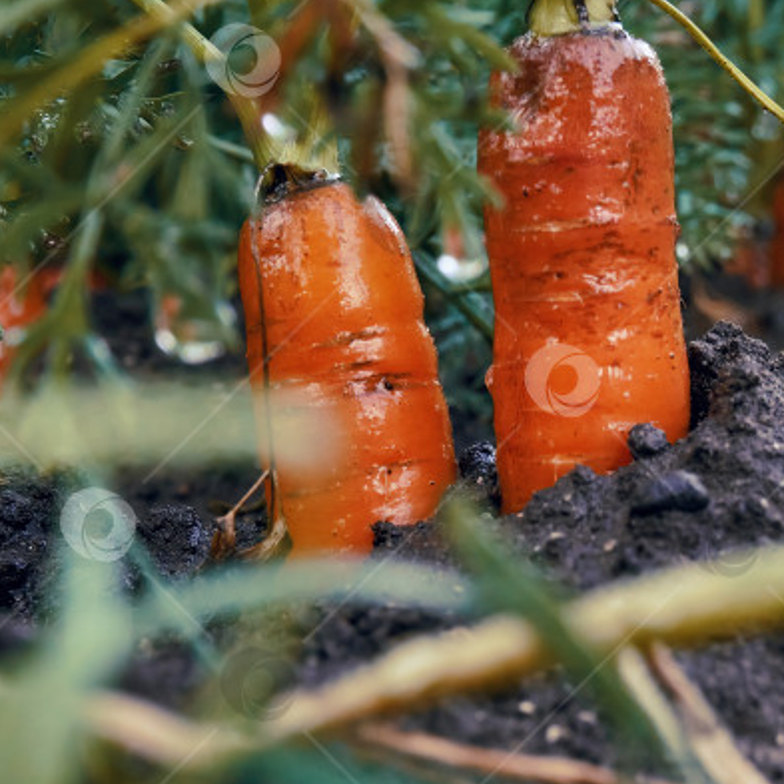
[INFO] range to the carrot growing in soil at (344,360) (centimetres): 38.1
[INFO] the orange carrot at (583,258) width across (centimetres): 3.6
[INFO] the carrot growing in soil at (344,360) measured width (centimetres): 3.6
